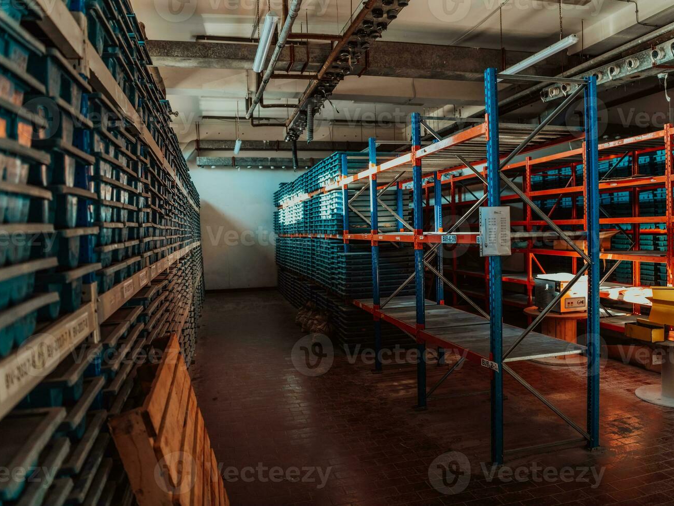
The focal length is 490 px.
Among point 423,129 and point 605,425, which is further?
point 423,129

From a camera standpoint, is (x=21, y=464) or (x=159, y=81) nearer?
(x=21, y=464)

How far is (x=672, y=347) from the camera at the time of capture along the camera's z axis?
554cm

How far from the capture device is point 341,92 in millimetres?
10829

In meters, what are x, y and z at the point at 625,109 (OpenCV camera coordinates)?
(7.12, -3.54, 11.95)

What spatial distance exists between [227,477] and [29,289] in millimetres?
3384

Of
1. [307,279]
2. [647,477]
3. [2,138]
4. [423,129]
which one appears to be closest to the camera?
[2,138]

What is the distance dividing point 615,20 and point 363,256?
5.72 metres

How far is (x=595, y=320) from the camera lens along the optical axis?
451 cm

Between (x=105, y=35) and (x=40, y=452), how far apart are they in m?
1.87

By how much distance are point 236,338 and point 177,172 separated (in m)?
4.45

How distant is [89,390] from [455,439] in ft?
13.0

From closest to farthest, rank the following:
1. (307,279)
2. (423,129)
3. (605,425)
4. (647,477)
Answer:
1. (647,477)
2. (605,425)
3. (307,279)
4. (423,129)

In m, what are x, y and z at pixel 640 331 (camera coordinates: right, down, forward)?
(3.49, 0.90, 5.56)

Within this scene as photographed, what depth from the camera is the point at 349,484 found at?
13.6 ft

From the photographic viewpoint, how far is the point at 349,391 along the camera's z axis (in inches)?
254

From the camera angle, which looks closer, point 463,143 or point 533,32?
point 463,143

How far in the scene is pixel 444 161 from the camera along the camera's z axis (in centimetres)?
678

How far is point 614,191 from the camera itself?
30.5ft

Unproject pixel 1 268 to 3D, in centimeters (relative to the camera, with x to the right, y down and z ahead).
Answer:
(-82, 4, 121)

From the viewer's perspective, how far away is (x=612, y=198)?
9364 millimetres

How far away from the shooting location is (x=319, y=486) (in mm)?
4130

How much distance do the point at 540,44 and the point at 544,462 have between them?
7970 millimetres
